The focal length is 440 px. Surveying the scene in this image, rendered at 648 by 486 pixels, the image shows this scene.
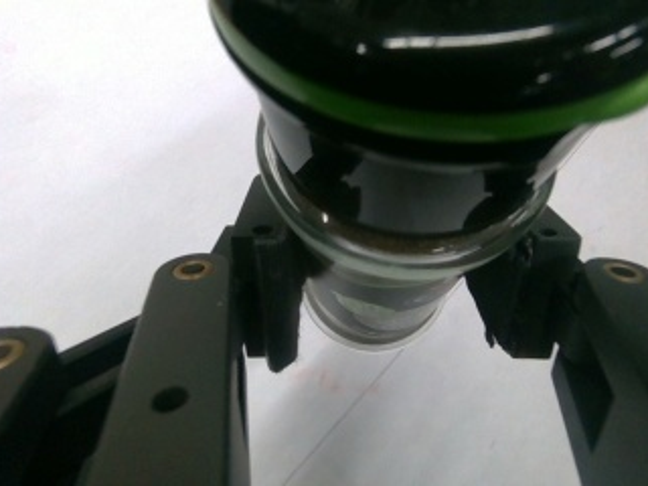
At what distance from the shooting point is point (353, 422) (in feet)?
0.56

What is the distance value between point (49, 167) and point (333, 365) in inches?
6.53

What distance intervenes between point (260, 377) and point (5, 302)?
11.2 cm

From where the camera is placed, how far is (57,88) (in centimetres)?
24.0

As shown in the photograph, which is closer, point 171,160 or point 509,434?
point 509,434

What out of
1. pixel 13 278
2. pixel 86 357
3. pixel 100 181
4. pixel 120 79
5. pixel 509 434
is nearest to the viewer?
pixel 86 357

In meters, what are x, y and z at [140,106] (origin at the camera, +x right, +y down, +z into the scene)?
(-0.095, -0.071, 0.236)

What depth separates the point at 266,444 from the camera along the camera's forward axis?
0.17 metres

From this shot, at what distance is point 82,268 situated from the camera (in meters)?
0.20

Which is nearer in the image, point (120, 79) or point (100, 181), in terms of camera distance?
point (100, 181)

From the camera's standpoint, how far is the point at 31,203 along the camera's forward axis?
0.695 ft

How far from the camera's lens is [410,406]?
0.17 meters

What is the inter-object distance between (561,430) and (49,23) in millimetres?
334

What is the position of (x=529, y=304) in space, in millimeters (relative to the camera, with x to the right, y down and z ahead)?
(40, 12, 83)

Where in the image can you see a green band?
(452,124)

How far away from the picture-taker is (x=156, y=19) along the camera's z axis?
0.857ft

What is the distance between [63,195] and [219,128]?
7.9 centimetres

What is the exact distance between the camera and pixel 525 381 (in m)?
0.18

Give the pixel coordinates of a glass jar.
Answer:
(401, 233)
